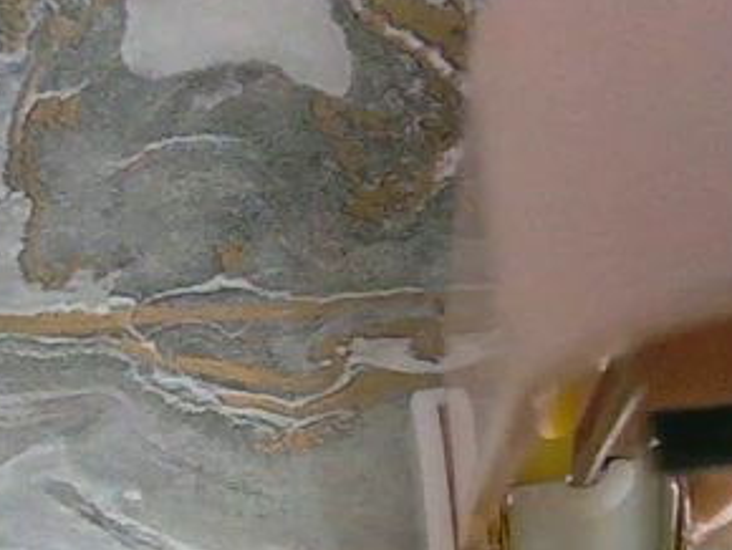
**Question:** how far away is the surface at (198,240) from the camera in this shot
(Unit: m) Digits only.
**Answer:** 0.103

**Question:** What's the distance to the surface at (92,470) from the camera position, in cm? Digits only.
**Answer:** 10.9

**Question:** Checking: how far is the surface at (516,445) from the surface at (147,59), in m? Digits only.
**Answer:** 0.052

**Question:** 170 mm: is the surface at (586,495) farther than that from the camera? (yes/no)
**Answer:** no

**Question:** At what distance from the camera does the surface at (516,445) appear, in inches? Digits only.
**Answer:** 3.0

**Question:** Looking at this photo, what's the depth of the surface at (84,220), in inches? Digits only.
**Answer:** 4.1

